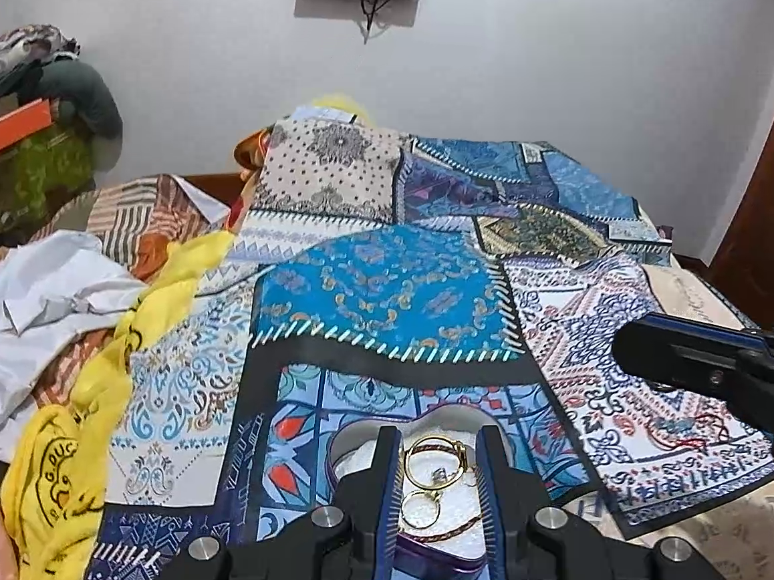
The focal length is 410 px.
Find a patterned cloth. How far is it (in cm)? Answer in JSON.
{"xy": [398, 290], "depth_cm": 35.9}
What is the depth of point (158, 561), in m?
0.17
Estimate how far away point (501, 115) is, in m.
1.42
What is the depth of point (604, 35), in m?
1.21
